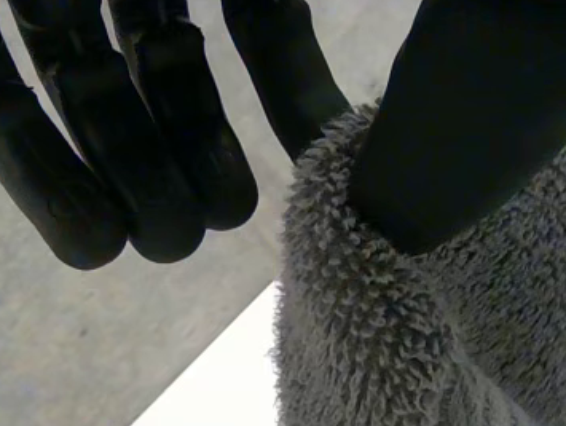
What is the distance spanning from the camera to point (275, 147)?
68.9cm

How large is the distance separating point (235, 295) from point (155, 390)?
12.8 cm

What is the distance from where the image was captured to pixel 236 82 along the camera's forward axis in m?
0.676

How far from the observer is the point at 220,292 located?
0.651m

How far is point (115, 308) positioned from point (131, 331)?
0.028 metres

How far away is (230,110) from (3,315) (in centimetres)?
30.9

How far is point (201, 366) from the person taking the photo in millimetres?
603

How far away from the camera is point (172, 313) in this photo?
0.629 m

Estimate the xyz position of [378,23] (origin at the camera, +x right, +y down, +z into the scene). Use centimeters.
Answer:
(10.8, -21.7, 75.1)

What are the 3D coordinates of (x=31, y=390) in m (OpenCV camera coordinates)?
(-0.240, 0.169, 0.568)

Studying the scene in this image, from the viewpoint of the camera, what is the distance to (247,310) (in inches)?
25.60

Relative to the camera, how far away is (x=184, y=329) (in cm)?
63.2

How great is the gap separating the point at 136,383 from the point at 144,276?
10.8 cm

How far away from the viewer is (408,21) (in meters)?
0.766

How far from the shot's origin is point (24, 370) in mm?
568

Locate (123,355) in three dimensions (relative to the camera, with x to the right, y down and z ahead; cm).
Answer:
(-15.9, 14.2, 60.6)
